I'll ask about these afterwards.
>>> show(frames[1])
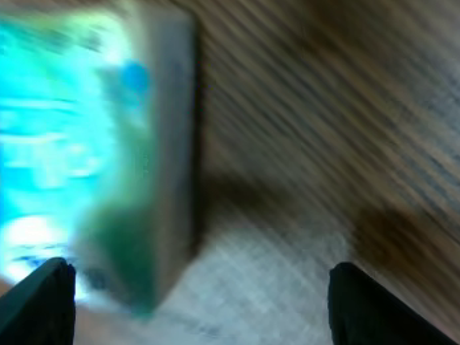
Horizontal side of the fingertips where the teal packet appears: left
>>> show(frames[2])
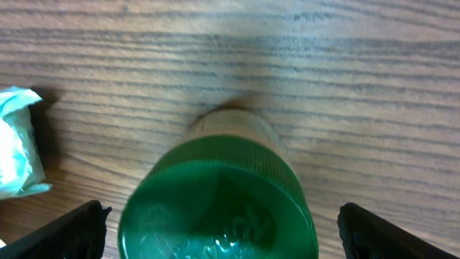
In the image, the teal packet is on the left.
